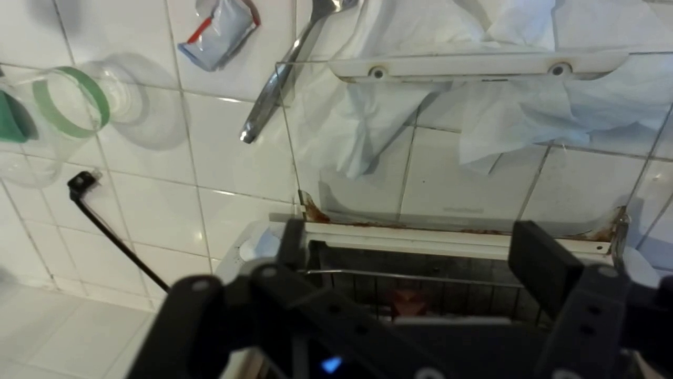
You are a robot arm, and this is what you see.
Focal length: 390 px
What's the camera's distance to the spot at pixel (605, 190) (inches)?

It's 13.1 inches away.

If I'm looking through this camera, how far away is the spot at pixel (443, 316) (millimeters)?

The spot at pixel (443, 316) sits about 408 millimeters away.

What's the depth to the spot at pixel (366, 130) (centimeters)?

Roughly 31.7 centimeters from the viewpoint.

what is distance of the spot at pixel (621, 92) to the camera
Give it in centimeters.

It's 25.9 centimeters away.

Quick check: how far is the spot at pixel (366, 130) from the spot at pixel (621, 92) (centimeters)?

~17.7 centimeters

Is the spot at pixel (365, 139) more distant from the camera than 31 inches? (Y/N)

N

